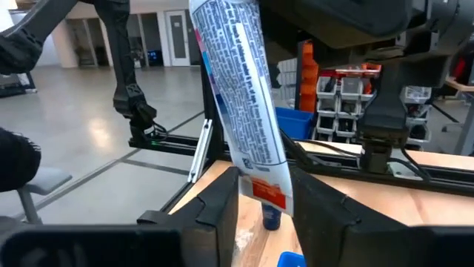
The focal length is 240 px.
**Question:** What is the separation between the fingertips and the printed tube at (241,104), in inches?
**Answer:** 1.4in

